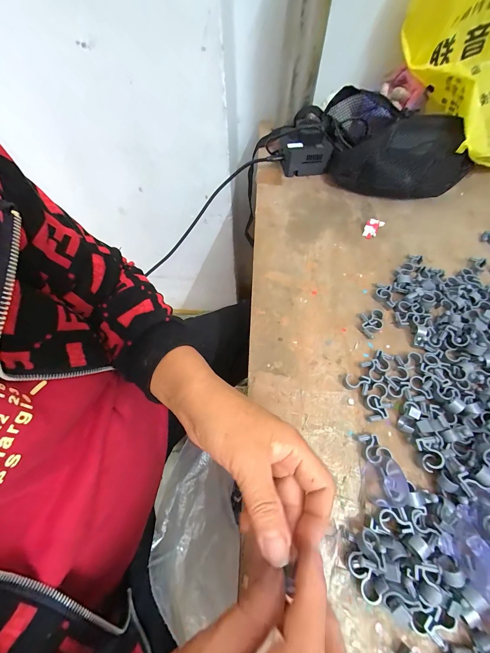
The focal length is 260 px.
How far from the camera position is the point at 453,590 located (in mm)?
185

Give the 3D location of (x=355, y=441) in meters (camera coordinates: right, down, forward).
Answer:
(0.107, 0.112, 0.248)

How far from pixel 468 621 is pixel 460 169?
1.852 feet

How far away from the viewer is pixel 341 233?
15.08 inches

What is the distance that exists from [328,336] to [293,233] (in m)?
0.18

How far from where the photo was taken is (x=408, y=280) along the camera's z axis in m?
0.33

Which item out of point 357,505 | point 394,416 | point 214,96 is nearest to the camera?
point 357,505

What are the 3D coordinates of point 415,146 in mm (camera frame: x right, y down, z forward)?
(271, -286, 407)

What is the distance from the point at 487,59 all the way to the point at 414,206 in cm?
30.8

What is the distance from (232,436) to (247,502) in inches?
1.54

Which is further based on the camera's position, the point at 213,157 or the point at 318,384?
the point at 213,157

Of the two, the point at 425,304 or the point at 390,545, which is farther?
the point at 425,304

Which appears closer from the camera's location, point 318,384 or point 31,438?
point 31,438

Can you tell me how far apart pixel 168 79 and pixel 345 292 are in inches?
17.14

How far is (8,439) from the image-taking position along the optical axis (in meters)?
0.16

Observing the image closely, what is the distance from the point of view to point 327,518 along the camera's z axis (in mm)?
168

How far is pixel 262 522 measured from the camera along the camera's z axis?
155mm

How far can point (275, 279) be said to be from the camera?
13.58 inches

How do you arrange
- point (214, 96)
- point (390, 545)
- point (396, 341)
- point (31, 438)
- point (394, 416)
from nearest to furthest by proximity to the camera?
point (31, 438) → point (390, 545) → point (394, 416) → point (396, 341) → point (214, 96)

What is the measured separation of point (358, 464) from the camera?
0.24 m

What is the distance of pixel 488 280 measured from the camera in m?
0.35

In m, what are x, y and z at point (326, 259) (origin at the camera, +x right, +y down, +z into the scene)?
(0.115, -0.094, 0.361)

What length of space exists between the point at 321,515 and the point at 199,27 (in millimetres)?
573
